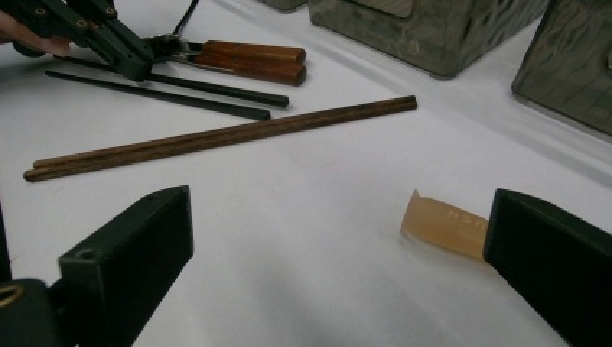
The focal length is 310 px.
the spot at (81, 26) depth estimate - 22.6 centimetres
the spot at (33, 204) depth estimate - 18.7 centimetres
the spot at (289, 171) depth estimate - 17.8 centimetres
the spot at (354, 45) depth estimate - 25.5 centimetres
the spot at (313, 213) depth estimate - 15.7 centimetres
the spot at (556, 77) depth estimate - 16.8 centimetres
